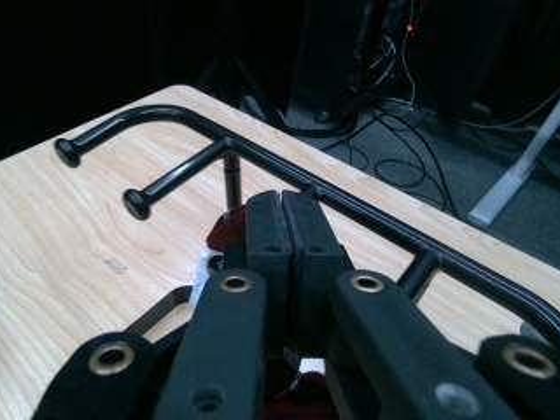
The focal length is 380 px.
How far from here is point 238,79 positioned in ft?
4.901

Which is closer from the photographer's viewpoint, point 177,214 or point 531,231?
point 177,214

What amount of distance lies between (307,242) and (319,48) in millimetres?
1443

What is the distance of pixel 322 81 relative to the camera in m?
1.498

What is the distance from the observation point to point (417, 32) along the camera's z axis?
67.57 inches

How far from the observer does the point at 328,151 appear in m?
1.583

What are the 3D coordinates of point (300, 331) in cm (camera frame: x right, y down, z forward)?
(0.4, 2.7, 8.4)

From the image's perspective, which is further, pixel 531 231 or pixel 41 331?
pixel 531 231

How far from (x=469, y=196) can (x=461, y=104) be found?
336 mm

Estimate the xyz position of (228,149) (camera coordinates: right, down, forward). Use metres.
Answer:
(-0.022, -0.025, 0.158)

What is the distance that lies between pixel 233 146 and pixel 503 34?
4.508 ft

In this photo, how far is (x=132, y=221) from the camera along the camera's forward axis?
37.6 cm

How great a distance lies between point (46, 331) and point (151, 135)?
0.909 feet

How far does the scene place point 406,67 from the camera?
176.9 centimetres

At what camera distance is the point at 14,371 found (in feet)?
0.863

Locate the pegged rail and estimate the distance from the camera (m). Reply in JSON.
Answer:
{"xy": [366, 217], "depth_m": 0.134}

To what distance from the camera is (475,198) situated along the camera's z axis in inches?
57.03

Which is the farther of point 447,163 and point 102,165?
point 447,163
